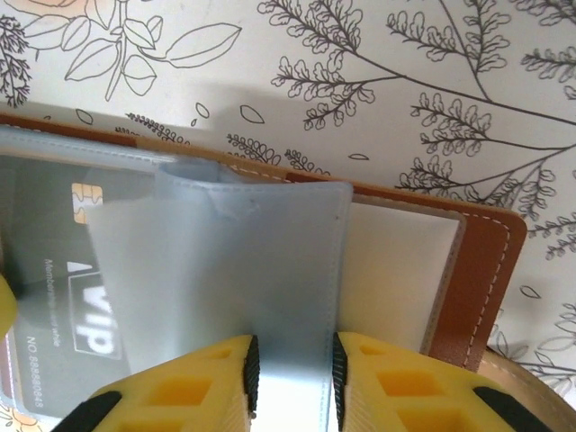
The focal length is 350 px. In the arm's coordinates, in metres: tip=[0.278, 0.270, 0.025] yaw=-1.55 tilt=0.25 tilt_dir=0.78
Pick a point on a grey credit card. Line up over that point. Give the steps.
Grey credit card: pixel (65, 351)
Where the gripper would land: (295, 349)
Gap right in the image ~ -0.071 m
Gap up in the image ~ -0.008 m
Image right, in the arm's axes = (cos(yaw), sin(yaw)) = (cos(-1.55), sin(-1.55)) = (0.021, -1.000)
Image up, in the arm's axes = (-sin(yaw), cos(yaw)) = (1.000, 0.021)
Move = gap right * image right + gap up * image up = -0.071 * (0.021, -1.000) + (-0.008) * (1.000, 0.021) = (-0.009, 0.071) m
Target = tip + move = (0.278, 0.270) + (-0.009, 0.071) = (0.269, 0.341) m
Length of the move = sqrt((-0.009)**2 + 0.071**2) = 0.072 m
Lined up already (within 0.02 m)? 0.072 >= 0.02, so no
